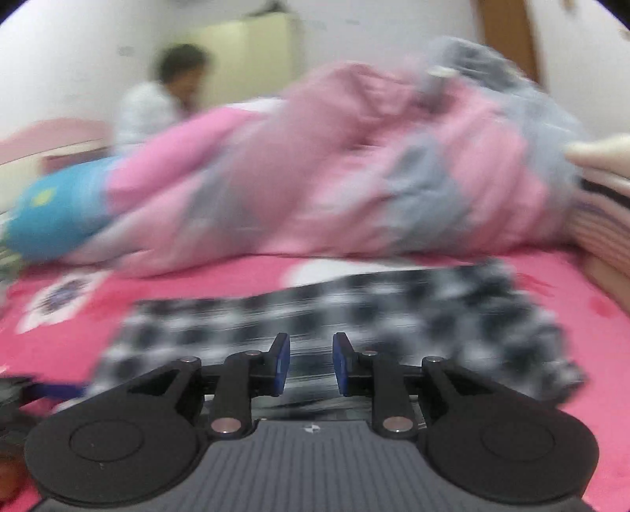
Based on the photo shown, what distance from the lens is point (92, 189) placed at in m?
0.473

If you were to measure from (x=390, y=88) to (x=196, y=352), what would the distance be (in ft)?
1.851

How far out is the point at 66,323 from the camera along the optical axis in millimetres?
349

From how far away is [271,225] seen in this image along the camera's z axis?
1.593 feet

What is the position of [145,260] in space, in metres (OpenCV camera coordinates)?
(-0.298, -0.014, 0.465)

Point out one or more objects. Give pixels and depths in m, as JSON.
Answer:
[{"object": "blurred person", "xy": [165, 102], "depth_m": 0.857}]

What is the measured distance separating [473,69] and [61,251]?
1036mm

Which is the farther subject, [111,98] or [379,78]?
[111,98]

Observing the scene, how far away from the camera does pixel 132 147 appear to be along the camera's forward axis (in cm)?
80.1

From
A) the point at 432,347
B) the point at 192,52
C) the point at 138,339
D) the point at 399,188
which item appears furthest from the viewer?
the point at 192,52

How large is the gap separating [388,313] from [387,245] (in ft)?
0.544

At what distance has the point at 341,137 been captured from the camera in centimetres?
48.9

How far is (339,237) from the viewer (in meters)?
0.439

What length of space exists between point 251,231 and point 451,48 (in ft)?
1.795

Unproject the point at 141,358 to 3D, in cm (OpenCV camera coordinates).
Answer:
(-18.1, 9.7, 26.3)

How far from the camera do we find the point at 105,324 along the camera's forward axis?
0.345 metres

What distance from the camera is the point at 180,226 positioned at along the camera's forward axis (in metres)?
0.449

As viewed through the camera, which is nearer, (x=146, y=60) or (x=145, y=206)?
(x=145, y=206)
